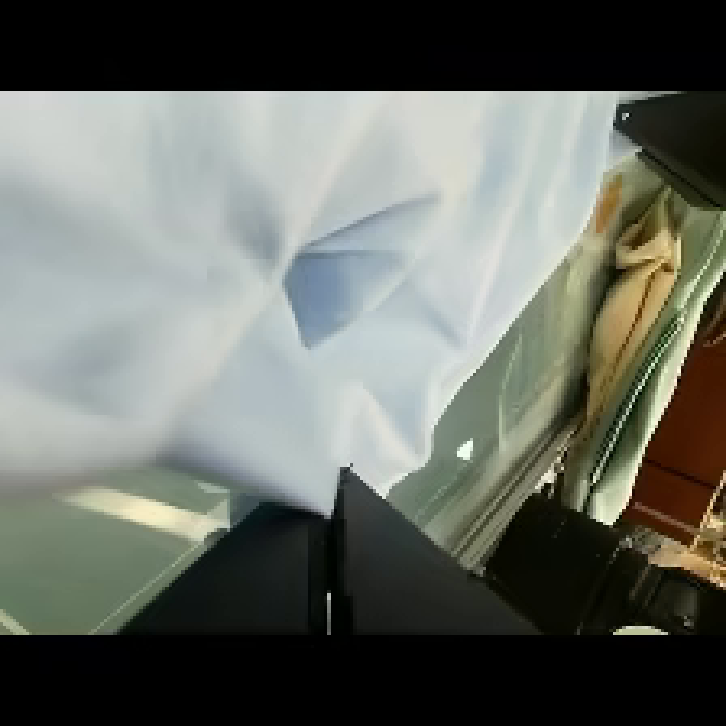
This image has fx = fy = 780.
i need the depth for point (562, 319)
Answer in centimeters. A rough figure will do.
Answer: I'd estimate 50 centimeters.
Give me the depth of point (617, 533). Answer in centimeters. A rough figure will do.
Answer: I'd say 54 centimeters.
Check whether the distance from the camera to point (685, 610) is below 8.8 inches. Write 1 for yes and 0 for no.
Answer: 0
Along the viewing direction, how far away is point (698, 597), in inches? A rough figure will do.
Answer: It's about 20 inches away.
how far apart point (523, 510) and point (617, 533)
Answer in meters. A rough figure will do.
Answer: The distance is about 0.07 meters.
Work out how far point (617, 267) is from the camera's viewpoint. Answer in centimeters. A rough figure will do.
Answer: It's 55 centimeters away.
